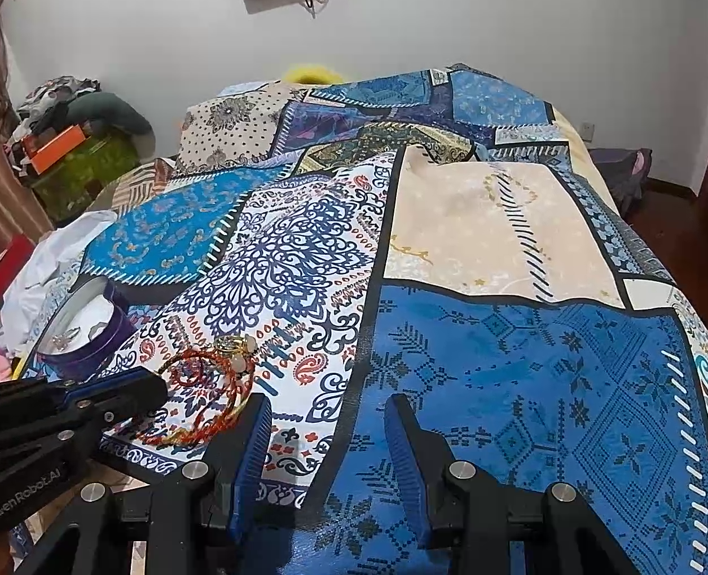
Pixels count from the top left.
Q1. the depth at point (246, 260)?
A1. About 21.5 cm from the camera.

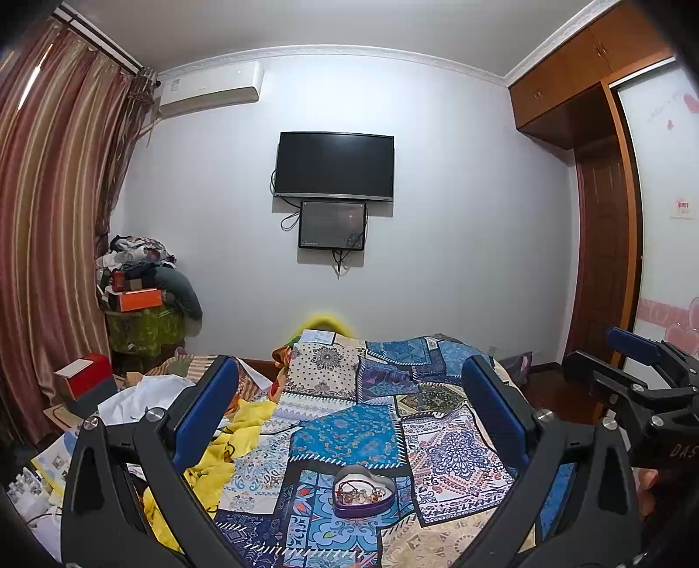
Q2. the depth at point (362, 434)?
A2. About 49.0 cm from the camera.

